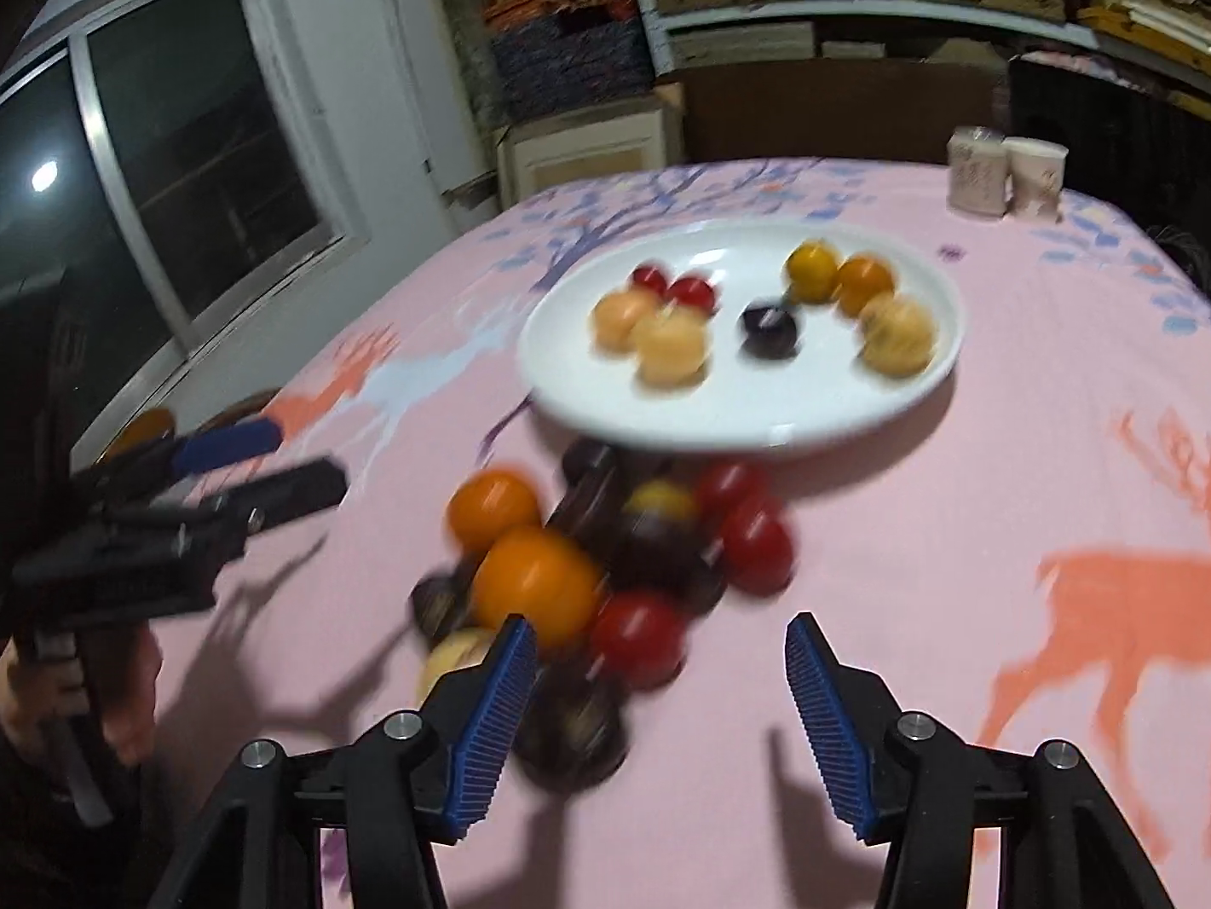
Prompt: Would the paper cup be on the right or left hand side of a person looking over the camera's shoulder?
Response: right

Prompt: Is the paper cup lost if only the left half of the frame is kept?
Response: yes

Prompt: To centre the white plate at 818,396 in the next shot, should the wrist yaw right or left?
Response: right

